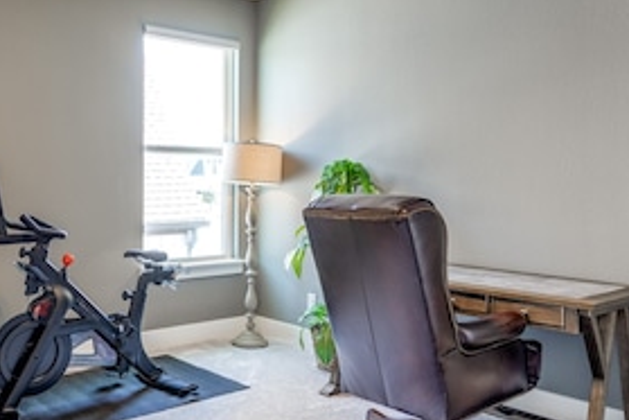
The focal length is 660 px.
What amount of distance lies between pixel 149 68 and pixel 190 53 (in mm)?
387

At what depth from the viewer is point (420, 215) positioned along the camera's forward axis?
2.43 meters

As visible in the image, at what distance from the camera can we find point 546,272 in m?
3.57

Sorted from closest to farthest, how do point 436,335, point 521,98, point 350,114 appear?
point 436,335 → point 521,98 → point 350,114

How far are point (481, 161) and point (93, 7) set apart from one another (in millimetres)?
2583

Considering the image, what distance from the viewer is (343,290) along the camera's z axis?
9.10 ft

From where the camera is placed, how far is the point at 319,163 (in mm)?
4668

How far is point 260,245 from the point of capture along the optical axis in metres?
5.09

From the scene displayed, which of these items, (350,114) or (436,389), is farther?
(350,114)

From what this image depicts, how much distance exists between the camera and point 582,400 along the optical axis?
3.43 metres

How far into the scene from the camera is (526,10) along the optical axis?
360 cm

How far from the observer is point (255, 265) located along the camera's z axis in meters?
5.08

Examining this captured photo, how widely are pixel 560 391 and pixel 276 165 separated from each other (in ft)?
7.33

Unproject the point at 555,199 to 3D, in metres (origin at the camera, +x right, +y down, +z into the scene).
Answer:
(1.19, -0.06, 3.54)

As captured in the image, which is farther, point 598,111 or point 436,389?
point 598,111

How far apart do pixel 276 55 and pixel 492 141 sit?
1902mm

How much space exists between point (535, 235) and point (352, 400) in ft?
4.24

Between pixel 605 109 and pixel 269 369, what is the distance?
2.38 meters

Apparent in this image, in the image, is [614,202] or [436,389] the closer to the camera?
[436,389]

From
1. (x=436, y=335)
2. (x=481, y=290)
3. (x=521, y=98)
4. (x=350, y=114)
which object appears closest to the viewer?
(x=436, y=335)

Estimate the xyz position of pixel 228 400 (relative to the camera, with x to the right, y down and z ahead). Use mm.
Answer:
(-476, 1021, 3578)

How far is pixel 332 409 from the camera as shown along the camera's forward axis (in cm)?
351

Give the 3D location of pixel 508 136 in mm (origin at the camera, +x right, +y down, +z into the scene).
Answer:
(1012, -398, 3703)
